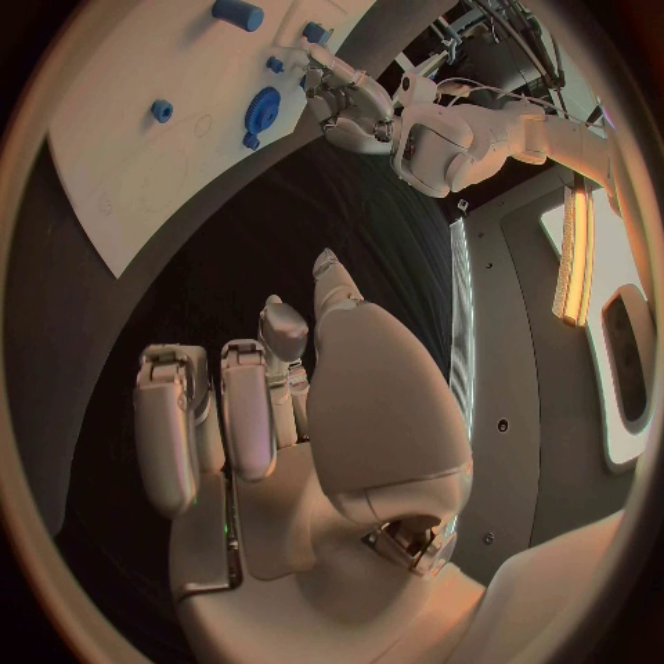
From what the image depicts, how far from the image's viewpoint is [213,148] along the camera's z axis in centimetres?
16.3

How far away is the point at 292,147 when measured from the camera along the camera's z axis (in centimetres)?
41.3

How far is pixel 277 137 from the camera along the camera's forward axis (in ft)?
0.928

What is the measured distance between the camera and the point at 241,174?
300 mm

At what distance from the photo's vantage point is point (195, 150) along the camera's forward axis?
0.138 metres

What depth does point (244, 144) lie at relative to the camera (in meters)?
0.212

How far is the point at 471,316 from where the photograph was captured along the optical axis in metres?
1.464
